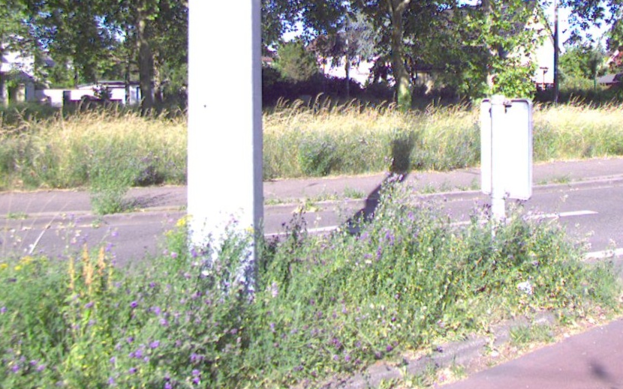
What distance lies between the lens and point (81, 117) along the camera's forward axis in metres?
12.7

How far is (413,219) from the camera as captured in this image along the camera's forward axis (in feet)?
31.4

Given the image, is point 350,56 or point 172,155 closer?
point 172,155

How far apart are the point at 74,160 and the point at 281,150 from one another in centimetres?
355

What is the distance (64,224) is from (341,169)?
5.51 metres

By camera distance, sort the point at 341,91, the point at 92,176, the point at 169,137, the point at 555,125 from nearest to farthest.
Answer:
the point at 92,176
the point at 169,137
the point at 555,125
the point at 341,91

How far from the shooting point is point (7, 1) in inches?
1935

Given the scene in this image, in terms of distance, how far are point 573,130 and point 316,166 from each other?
6486mm

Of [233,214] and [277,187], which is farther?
[277,187]

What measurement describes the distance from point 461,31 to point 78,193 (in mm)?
20867

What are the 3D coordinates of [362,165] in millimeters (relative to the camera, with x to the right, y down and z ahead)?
(971, -538, 14038)

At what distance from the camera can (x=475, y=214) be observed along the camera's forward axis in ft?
33.0

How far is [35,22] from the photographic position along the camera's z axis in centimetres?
4752

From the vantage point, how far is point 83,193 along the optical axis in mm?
11431

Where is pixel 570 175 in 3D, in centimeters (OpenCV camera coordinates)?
(468, -34, 1332)

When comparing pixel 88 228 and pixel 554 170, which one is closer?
pixel 88 228

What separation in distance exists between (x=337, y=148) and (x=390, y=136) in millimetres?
1516

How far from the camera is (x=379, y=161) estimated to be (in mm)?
14219

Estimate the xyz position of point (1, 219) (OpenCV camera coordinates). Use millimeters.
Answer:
(-3909, 293, 9638)

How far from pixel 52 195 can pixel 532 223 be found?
6.94 m

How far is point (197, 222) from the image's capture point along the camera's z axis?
9701 mm

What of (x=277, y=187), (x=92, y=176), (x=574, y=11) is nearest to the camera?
(x=92, y=176)

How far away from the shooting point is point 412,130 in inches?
598
